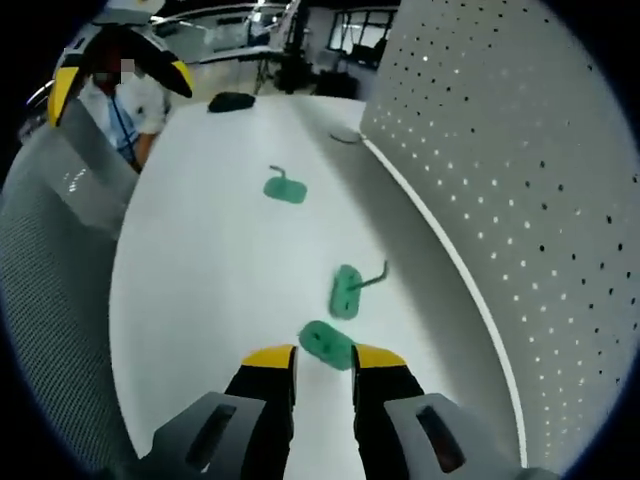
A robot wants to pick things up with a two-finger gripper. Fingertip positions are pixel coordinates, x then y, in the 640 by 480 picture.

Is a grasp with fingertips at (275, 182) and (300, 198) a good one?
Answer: No

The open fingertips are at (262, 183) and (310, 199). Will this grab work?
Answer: Yes

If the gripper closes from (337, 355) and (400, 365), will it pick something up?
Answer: No

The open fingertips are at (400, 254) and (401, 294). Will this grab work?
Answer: No

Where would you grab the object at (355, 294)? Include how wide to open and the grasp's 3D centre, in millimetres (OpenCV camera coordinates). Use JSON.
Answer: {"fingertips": [[331, 289], [390, 300]], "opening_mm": 49, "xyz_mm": [30, 37, 160]}

